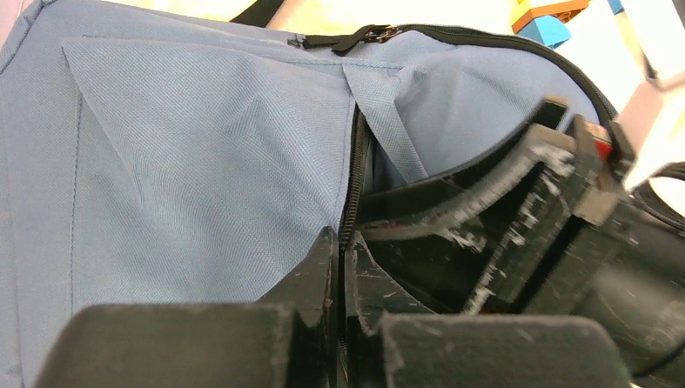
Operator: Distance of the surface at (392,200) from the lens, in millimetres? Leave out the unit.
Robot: 152
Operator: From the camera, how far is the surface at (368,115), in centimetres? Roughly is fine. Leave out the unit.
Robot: 17
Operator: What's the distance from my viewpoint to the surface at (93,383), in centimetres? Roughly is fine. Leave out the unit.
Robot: 3
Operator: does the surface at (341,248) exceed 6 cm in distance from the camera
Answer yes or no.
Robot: yes
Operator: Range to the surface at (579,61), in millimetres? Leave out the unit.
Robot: 394
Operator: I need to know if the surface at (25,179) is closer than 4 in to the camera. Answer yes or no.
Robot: no
